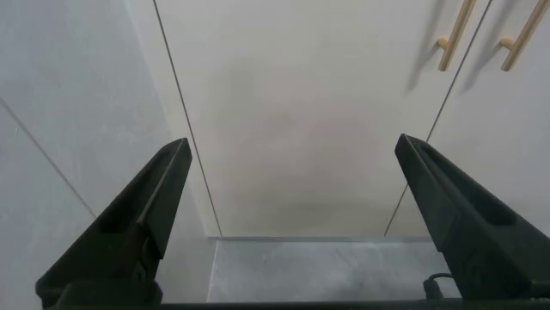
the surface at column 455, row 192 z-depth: 8.6 centimeters
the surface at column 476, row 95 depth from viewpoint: 42.4 centimeters
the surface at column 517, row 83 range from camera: 40.8 centimeters
